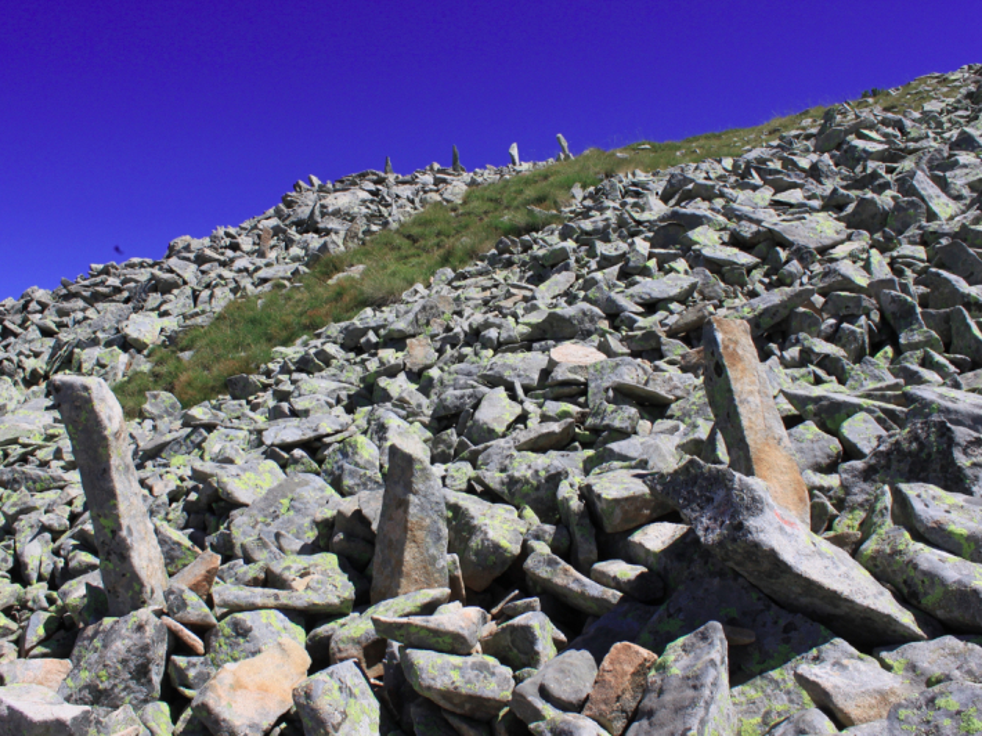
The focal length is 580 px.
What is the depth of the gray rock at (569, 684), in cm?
293.9
